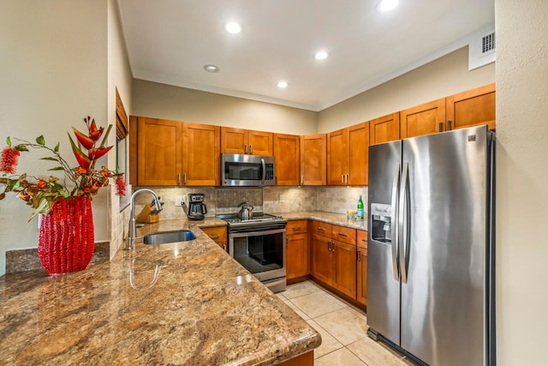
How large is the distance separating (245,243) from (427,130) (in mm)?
2271

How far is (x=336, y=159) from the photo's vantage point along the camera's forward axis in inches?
133

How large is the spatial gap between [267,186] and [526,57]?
273 centimetres

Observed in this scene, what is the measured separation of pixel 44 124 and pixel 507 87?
101 inches

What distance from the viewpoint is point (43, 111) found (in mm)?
1255

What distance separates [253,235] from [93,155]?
2017 millimetres

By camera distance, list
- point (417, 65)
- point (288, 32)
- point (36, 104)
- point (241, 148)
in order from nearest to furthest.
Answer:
point (36, 104) → point (288, 32) → point (417, 65) → point (241, 148)

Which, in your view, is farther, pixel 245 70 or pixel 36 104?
pixel 245 70

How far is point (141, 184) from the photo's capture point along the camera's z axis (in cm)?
274

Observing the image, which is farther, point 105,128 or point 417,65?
point 417,65

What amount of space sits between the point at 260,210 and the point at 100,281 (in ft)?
8.83

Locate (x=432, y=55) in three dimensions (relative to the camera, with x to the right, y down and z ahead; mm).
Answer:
(1630, -1309, 2490)

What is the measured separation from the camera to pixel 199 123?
3.31 m

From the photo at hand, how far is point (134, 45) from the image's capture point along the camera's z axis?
2.36 metres

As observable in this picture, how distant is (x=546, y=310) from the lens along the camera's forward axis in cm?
127

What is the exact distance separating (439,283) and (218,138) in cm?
269

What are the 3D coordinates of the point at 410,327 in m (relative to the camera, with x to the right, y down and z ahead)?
(1.03, 1.09, 1.84)

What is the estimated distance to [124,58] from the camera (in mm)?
2250

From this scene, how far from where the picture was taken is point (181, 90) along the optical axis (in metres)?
3.20

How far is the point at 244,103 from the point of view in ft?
11.8

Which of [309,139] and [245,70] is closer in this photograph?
[245,70]

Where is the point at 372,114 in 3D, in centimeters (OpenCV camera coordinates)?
(131, -91, 323)

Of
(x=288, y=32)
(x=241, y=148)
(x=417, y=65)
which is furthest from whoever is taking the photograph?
(x=241, y=148)
